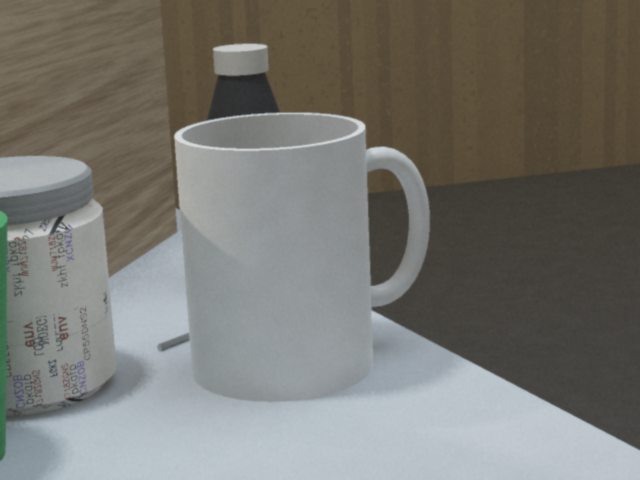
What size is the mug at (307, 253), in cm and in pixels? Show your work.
Physical span ≈ 13.8 cm
Edge pixels: (297, 113), (318, 396)
Apparent span = √((318 − 297)² + (396 − 113)²) = 284 px
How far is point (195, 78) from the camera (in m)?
4.316
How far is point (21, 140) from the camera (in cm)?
67.1
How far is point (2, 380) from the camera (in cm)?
52.6
